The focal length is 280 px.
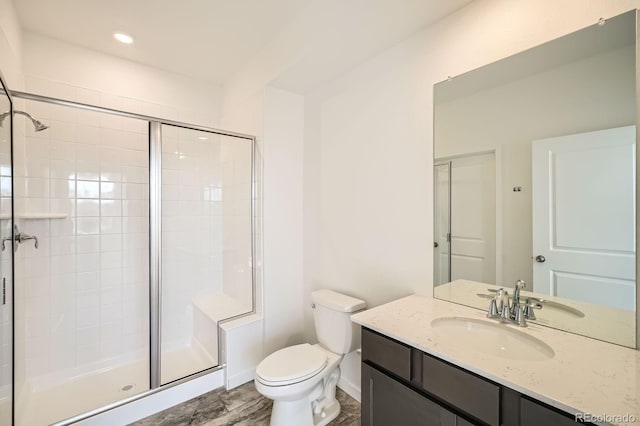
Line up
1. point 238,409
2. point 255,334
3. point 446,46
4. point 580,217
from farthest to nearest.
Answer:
point 255,334
point 238,409
point 446,46
point 580,217

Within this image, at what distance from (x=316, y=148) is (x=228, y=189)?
98 centimetres

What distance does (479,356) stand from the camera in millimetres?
1007

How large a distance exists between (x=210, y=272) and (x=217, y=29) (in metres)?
2.07

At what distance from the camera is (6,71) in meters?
1.61

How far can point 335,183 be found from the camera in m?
2.24

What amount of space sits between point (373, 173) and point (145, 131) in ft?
6.75

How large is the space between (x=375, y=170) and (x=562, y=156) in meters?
0.98

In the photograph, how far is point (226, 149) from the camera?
263 centimetres

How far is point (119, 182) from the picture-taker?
2.45 meters

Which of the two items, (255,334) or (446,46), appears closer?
(446,46)

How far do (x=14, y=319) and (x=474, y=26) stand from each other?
3.05 metres

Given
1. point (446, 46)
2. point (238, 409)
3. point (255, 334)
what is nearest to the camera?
point (446, 46)

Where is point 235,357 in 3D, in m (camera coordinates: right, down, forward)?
(-0.66, 1.12, 2.21)

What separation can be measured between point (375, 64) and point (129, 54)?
2.06 meters

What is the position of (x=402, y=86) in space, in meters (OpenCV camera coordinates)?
(0.52, -0.80, 1.78)

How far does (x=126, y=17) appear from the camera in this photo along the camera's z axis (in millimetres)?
1932

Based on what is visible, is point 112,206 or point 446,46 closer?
point 446,46

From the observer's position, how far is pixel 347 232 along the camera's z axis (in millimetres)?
2160

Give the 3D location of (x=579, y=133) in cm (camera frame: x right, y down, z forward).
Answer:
(109, -33, 119)

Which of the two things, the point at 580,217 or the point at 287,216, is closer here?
the point at 580,217

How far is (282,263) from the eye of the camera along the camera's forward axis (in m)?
2.47

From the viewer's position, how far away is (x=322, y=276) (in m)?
2.37
